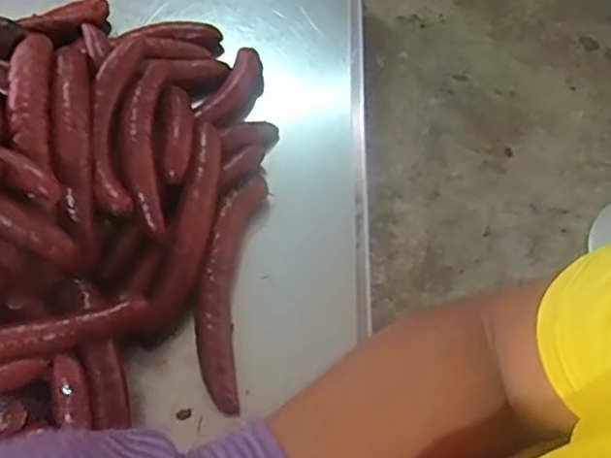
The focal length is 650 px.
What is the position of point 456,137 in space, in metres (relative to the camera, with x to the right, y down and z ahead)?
(0.422, -0.257, 1.828)

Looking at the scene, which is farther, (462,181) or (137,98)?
(462,181)

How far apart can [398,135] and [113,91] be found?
117.3cm

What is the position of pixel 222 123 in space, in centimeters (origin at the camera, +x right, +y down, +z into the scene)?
(-10.3, -13.0, 80.8)

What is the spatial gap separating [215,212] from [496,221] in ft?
3.771

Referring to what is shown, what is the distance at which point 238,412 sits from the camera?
2.252 feet

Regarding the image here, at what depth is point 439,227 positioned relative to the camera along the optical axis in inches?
67.01

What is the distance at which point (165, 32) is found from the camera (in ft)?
2.798

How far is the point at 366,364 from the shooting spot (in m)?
0.424

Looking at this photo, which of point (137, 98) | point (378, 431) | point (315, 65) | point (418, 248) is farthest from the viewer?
point (418, 248)

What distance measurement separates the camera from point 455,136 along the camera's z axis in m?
1.828

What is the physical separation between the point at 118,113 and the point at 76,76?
57 millimetres

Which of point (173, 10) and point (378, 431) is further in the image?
point (173, 10)

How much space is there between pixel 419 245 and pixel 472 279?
158 mm

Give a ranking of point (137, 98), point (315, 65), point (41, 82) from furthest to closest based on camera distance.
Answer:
point (315, 65), point (137, 98), point (41, 82)

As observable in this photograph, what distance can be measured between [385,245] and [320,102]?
0.815 m

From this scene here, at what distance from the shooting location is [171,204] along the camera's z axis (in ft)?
2.325

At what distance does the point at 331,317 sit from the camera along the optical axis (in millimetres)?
749

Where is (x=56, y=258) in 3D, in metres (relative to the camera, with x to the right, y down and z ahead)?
(-0.238, 0.028, 0.625)

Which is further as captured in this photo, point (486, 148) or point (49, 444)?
point (486, 148)

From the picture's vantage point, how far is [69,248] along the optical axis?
626 millimetres

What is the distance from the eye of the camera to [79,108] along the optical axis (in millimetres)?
675

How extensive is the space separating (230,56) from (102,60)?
0.684 feet
